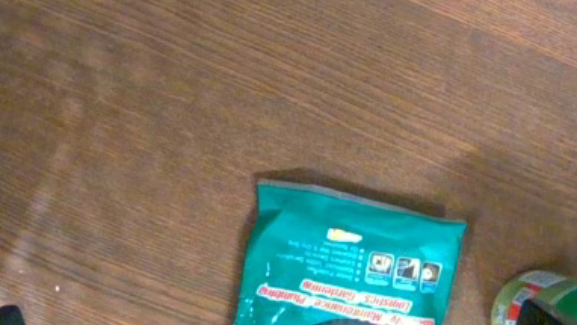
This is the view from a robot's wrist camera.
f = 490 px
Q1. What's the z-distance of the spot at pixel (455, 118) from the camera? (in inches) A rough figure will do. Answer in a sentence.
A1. The z-distance from the camera to the spot at pixel (455, 118) is 14 in.

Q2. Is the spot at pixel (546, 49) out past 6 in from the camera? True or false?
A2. True

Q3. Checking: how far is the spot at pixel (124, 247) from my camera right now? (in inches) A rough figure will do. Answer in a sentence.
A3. The estimated depth of the spot at pixel (124, 247) from the camera is 13 in.

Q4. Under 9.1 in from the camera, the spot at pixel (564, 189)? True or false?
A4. False

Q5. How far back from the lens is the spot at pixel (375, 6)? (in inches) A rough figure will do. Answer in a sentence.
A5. The depth of the spot at pixel (375, 6) is 14 in.

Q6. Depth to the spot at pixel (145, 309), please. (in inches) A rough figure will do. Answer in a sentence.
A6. From the lens, the spot at pixel (145, 309) is about 13 in away.

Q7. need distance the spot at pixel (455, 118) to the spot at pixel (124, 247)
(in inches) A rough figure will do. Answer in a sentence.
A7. The distance of the spot at pixel (455, 118) from the spot at pixel (124, 247) is about 10 in.

